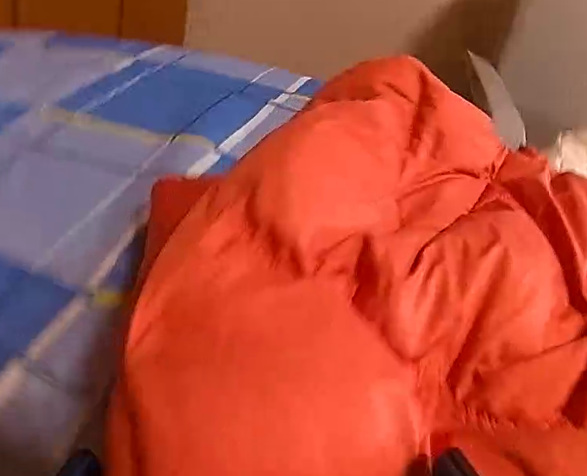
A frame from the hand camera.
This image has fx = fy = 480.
Estimate the camera's range to pixel (217,351). In cm, please. Answer in JSON. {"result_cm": 11.0}
Using depth, how far is pixel (217,351) from pixel (498,339)? In cm, please. Answer in JSON. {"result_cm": 8.4}
What is the depth value of pixel (355,2)? In cm, please. Answer in JSON. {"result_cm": 133.8}
How far is pixel (325,30) beyond pixel (324,298) as seen from the camera? In cm, please. Answer in JSON. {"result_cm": 128.8}
Which is closer to the camera if you compare pixel (498,339) and pixel (64,169)? Answer in JSON. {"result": "pixel (498,339)"}
